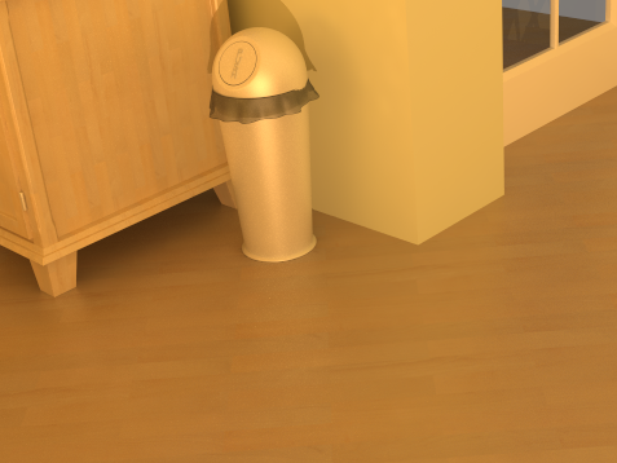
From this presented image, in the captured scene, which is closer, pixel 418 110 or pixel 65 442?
pixel 65 442

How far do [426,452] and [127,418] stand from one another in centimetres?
58

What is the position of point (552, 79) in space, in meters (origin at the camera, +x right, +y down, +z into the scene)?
(0.70, -0.43, 3.30)

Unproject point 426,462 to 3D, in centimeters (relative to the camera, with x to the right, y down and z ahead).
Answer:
(21, 40, 198)

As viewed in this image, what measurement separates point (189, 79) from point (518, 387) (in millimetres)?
1151

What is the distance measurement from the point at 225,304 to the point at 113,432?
0.49m

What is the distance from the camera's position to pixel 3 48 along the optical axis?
7.88 ft

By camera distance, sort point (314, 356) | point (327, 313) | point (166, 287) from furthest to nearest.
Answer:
point (166, 287) → point (327, 313) → point (314, 356)

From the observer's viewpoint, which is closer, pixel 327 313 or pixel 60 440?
pixel 60 440

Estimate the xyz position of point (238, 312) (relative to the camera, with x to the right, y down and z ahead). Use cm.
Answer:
(-15, 18, 252)

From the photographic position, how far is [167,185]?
2840mm

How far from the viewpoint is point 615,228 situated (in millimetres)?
2710

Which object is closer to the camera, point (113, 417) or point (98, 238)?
point (113, 417)

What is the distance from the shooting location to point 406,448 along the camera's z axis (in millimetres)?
2026

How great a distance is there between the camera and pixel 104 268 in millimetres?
2767

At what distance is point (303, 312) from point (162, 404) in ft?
1.36

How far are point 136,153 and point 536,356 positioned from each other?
108 cm

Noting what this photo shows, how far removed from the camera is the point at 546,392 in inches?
84.2

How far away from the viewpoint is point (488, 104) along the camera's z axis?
9.12ft

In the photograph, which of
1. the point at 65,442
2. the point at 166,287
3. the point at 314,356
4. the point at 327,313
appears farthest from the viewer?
the point at 166,287

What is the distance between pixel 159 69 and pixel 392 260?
2.34 feet

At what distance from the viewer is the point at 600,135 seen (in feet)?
10.6

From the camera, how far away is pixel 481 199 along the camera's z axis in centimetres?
287
